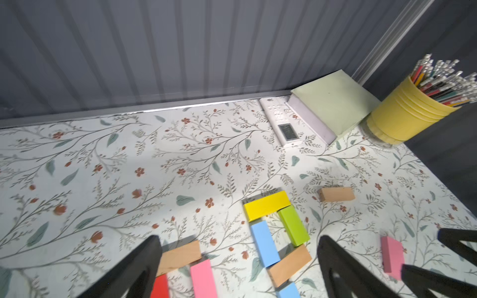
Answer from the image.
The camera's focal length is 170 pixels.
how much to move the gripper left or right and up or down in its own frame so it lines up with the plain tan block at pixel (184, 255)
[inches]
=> left: 3.1; down: 6.1
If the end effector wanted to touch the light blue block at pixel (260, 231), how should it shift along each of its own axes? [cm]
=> right: 3.9; down: 15.9; forward: 13.2
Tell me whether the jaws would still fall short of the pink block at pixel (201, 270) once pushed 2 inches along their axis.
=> yes
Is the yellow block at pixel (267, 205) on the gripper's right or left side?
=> right
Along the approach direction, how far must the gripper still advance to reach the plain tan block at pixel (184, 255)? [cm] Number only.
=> 9.2
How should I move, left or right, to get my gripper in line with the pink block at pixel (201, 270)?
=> left
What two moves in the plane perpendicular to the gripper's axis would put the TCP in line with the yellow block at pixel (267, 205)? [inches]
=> right: 2.1; down: 5.6
